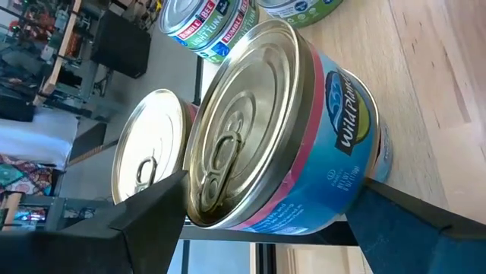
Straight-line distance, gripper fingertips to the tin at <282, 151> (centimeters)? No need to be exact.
4 centimeters
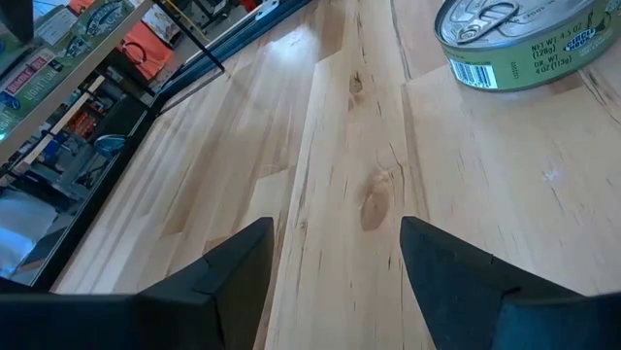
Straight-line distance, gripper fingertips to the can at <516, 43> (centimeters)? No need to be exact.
12 centimeters
